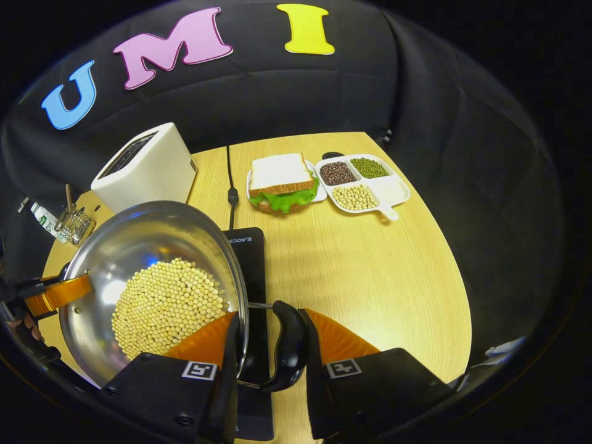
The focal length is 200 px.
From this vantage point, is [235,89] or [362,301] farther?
[235,89]

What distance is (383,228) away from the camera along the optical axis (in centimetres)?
28.4

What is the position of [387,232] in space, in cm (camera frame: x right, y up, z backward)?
(13.9, -1.6, -28.0)

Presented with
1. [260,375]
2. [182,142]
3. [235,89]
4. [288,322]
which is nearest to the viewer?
[288,322]

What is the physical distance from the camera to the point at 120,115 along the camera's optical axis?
38.8 cm

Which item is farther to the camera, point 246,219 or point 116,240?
point 246,219

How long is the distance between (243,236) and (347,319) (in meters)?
0.171

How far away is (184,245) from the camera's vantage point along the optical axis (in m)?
0.195

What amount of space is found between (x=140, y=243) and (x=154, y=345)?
14.4 cm

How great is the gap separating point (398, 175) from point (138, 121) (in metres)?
0.792

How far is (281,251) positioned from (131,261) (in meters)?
0.209

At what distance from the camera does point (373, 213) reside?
0.997 feet

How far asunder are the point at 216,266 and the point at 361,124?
76.6 centimetres

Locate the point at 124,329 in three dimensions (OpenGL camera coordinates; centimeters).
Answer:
(-19.8, -14.9, -13.7)

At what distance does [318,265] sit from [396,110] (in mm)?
790

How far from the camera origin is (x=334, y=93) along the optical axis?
0.541 metres

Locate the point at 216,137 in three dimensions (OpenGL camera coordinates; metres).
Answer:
(-0.265, 0.336, -0.597)

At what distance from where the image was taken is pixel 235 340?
0.091 meters

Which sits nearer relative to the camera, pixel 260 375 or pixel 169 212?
pixel 260 375

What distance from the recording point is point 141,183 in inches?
9.12

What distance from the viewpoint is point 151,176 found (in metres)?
0.248

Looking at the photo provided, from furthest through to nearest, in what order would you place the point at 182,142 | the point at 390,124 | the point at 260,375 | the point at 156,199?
1. the point at 390,124
2. the point at 182,142
3. the point at 156,199
4. the point at 260,375

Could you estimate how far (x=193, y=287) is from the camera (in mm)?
178
